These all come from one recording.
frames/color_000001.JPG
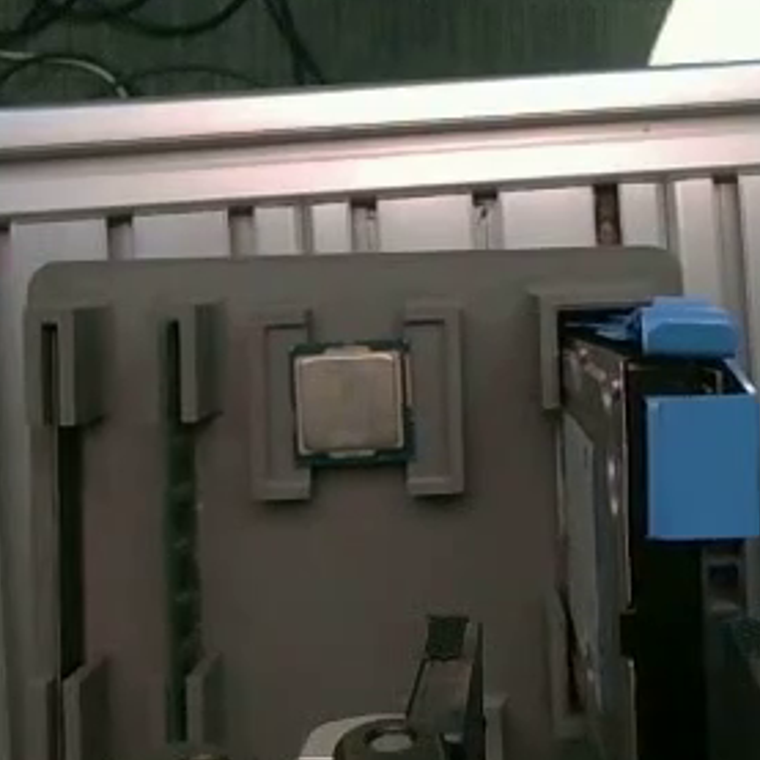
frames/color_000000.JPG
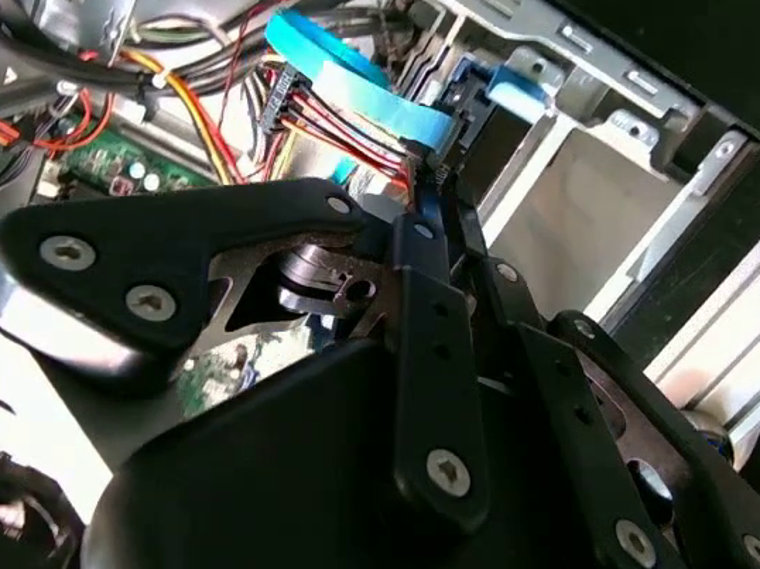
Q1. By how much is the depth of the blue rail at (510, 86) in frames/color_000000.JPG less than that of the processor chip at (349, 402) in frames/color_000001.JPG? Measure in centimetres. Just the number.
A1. 18.0

